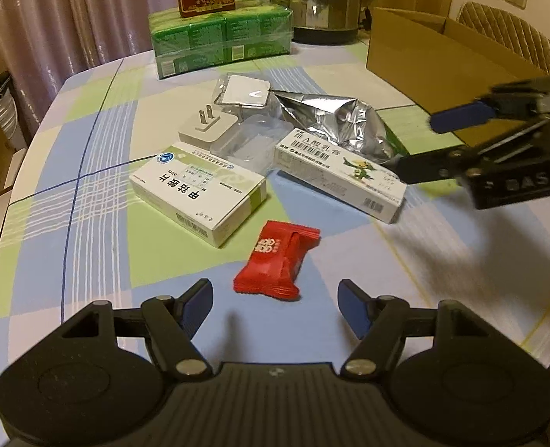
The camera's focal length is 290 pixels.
Checking: how far is the spot at pixel (470, 74) from my camera right now? Give it in meters. Number only. 0.271
For this image, determine the depth of the spot at pixel (232, 97). Give it in meters. Number only. 0.333
Give me the direct distance from the spot at pixel (95, 239) to the spot at pixel (434, 1). Give it in meters. Number only. 1.152
How much larger is the depth of the spot at pixel (124, 104) than that of the spot at pixel (287, 221)? Give it in meters. Number only. 0.143
What's the as-the-crow-flies distance from the spot at pixel (124, 104) to the spot at pixel (242, 92)? Give it in meters. Number only. 0.213
